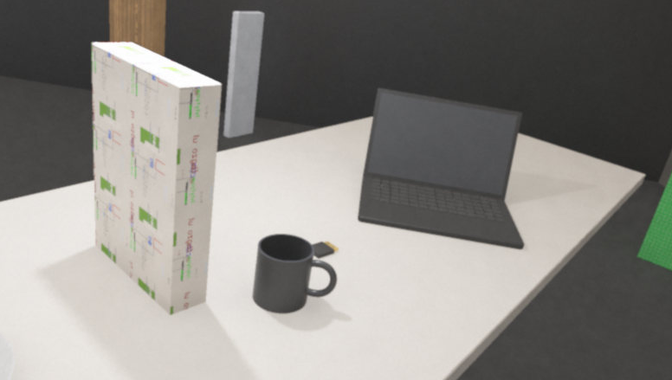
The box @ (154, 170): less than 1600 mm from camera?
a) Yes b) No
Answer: a
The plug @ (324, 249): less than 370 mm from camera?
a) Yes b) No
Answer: b
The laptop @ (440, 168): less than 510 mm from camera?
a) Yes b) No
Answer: b
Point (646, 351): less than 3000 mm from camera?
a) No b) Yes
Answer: b
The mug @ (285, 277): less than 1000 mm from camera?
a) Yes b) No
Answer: a
